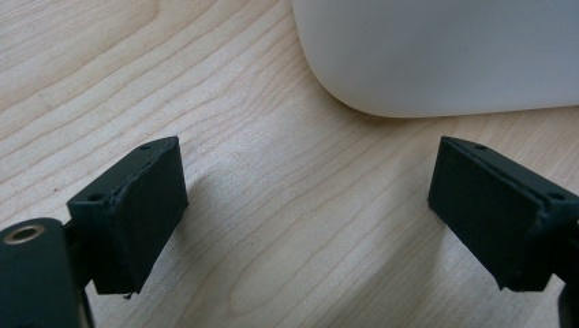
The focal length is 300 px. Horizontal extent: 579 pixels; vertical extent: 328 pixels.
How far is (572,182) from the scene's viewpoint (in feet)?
0.412

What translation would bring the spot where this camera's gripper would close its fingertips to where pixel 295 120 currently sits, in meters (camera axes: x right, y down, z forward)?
(-0.002, -0.013, 0.014)

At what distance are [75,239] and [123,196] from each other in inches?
0.51

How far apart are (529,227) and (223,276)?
8.7cm

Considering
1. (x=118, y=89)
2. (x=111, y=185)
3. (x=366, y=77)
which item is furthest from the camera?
(x=118, y=89)

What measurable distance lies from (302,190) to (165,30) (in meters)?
0.095

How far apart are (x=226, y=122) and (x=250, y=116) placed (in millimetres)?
10

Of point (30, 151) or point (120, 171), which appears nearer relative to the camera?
point (120, 171)

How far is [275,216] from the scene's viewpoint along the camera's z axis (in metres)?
0.109

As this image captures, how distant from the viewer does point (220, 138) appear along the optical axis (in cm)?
11.7

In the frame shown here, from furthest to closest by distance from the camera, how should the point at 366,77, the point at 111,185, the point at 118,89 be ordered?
1. the point at 118,89
2. the point at 366,77
3. the point at 111,185

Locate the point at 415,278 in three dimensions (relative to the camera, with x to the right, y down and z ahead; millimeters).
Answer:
(45, 41, 105)

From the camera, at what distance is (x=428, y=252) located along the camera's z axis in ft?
0.357

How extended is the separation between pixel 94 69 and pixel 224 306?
0.361ft

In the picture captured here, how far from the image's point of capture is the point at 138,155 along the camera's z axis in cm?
8.0

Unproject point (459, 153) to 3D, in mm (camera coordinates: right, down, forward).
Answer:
(49, -3, 85)

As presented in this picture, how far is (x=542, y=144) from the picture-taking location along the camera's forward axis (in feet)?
0.423

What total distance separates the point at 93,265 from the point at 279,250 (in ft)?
0.188

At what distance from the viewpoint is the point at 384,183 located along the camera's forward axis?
0.116 metres

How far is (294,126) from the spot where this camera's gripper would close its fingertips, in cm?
1.7

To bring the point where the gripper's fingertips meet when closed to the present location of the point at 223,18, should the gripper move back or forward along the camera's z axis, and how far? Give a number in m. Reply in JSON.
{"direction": "forward", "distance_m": 0.029}

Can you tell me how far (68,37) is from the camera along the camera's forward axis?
0.130 meters

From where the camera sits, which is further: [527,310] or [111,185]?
[527,310]

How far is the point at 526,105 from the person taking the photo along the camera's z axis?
112mm

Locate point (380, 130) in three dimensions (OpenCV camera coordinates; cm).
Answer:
(3.8, -1.4, 12.3)

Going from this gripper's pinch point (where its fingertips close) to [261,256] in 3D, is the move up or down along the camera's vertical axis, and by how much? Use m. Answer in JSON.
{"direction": "down", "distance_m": 0.037}
